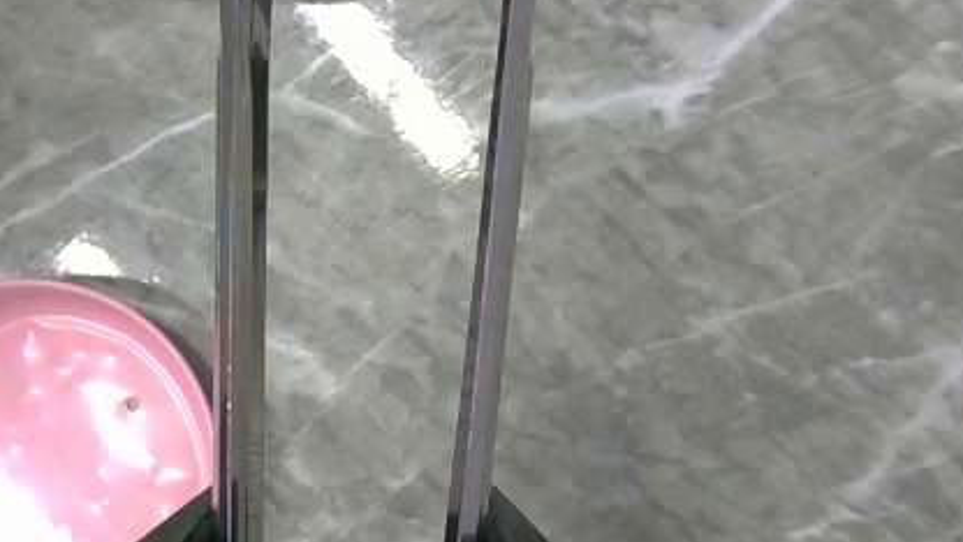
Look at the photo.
lateral delta fingertips to the pink plate at x=26, y=427
[cm] Number only. Positive means left. Answer: +10.6
If the hand keeps moving straight where it points, how far until the fingertips are level with the pink plate at x=26, y=427 (cm)? Number only. Answer: 8.8
